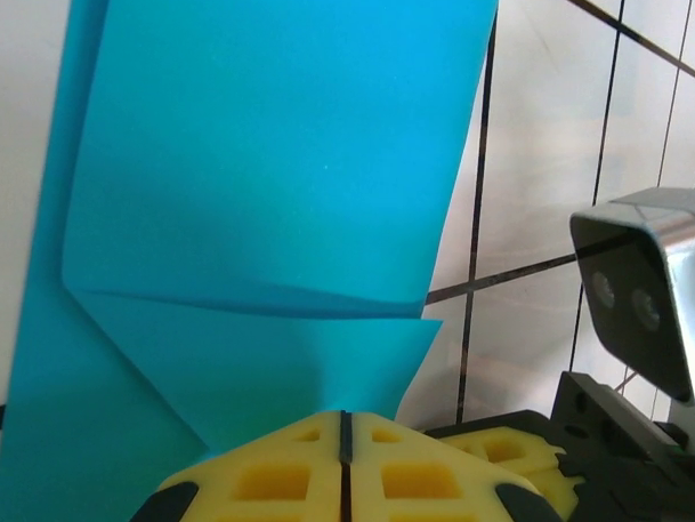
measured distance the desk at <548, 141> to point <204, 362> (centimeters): 15
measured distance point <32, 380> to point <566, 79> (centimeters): 19
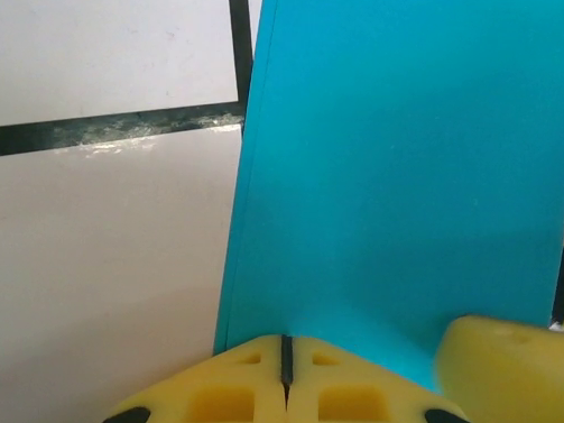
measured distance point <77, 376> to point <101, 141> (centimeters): 4
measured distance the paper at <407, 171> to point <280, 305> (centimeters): 4
